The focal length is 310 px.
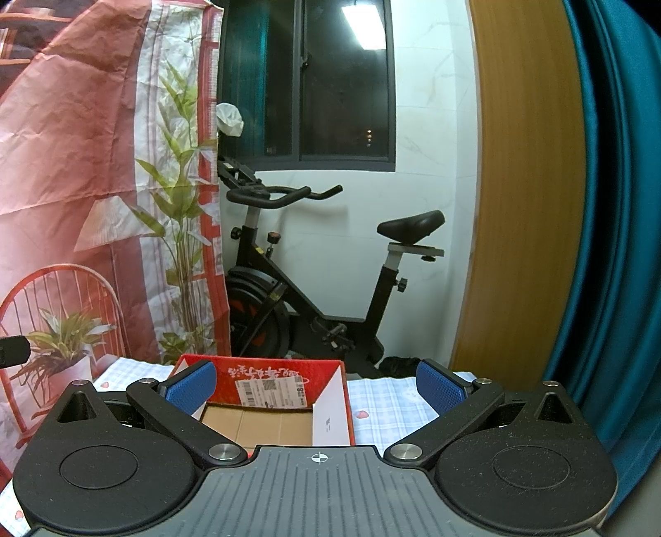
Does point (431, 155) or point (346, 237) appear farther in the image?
point (346, 237)

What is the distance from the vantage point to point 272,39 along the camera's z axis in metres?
1.34

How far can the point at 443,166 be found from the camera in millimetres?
1161

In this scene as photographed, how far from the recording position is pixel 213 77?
89.9cm

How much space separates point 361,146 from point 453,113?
1.567ft

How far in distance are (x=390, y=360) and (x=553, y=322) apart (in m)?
0.89

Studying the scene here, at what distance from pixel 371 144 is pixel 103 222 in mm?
1193

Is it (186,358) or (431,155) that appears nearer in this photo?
(186,358)

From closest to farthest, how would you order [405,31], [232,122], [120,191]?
[120,191]
[405,31]
[232,122]

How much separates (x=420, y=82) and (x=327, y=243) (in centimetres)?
87.0

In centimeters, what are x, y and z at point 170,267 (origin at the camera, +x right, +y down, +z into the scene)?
(-46.8, -6.9, 91.6)

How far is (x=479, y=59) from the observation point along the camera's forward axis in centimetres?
51.2

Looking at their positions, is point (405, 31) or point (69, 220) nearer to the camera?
point (69, 220)

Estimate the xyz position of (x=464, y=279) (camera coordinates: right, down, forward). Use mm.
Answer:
(519, -34, 993)

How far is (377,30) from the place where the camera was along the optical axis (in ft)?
3.70

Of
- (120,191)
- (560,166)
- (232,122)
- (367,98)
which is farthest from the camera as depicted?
(232,122)

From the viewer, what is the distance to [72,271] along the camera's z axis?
570mm

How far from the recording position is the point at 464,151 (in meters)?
1.00

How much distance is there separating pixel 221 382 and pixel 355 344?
74.5 cm

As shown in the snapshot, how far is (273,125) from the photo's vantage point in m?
1.50

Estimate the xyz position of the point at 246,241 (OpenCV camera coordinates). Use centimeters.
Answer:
(-28.9, -19.6, 123.6)

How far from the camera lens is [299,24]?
1214 millimetres

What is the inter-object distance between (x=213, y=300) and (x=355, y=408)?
29.48 inches
